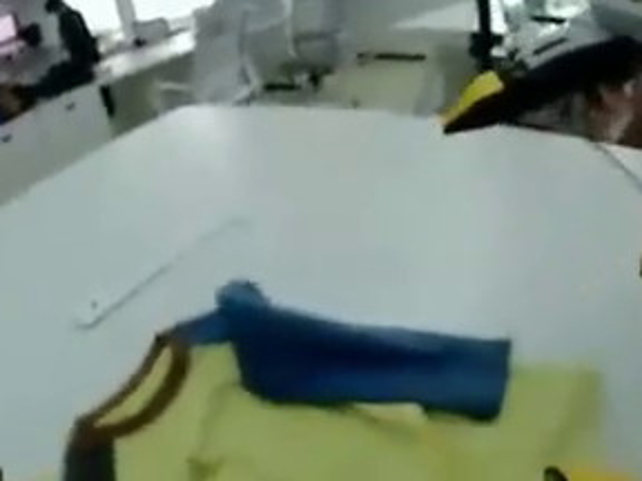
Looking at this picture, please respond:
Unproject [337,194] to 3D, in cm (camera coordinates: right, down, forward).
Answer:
(2.4, -6.6, 67.6)

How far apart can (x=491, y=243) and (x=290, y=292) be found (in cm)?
24.0

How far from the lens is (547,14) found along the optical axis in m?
1.489

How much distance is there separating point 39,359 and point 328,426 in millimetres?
333

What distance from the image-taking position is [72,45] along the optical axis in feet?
12.958

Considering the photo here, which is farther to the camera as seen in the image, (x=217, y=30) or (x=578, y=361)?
(x=217, y=30)

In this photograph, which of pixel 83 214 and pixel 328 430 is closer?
pixel 328 430

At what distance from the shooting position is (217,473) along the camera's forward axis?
31.5 centimetres

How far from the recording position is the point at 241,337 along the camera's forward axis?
393mm

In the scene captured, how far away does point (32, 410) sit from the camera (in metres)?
0.379

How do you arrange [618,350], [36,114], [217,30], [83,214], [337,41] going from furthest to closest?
[337,41], [217,30], [36,114], [83,214], [618,350]

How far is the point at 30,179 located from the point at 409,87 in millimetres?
3057

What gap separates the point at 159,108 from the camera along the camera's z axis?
2.338m

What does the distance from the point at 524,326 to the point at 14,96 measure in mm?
2516

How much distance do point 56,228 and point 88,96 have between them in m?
1.884

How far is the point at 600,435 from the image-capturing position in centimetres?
29.6

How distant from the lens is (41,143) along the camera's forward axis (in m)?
2.068

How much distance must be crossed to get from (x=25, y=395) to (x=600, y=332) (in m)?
0.574

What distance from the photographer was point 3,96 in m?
1.946

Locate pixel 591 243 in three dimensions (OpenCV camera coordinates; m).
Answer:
(0.328, -0.001, 0.505)

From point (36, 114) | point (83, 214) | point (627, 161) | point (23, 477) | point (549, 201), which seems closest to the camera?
point (23, 477)

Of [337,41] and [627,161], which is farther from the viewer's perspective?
[337,41]

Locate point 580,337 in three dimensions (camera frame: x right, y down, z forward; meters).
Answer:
(0.244, 0.084, 0.386)
